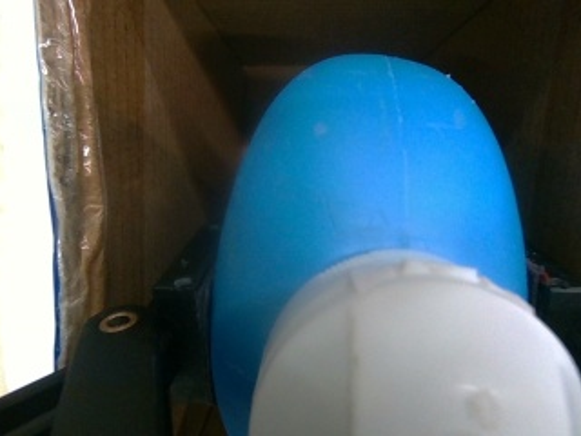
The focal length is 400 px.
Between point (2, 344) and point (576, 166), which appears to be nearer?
point (576, 166)

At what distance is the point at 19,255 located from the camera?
25.1 cm

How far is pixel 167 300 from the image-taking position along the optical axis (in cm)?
7.6

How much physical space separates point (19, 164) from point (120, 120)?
0.683 ft

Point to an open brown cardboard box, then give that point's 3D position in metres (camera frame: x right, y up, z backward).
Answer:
[153, 164], at (-0.032, 0.013, -0.095)

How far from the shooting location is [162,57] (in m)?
0.10

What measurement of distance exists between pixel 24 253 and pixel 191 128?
203 mm

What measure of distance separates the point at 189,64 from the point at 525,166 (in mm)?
87

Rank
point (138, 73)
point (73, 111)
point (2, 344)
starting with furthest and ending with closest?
point (2, 344)
point (138, 73)
point (73, 111)

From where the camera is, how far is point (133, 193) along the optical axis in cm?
8.6

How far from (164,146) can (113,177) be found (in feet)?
0.09

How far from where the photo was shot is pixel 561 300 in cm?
6.9

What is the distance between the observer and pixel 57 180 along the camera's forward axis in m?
0.07

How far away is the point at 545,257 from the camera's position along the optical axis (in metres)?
0.08

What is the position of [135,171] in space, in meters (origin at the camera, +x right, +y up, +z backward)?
(-0.033, 0.010, -0.087)

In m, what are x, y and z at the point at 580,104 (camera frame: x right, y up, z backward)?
(0.060, 0.024, -0.078)

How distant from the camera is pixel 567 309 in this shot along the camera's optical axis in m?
0.07

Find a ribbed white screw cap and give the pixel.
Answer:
(418, 355)

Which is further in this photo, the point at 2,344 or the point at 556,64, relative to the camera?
the point at 2,344
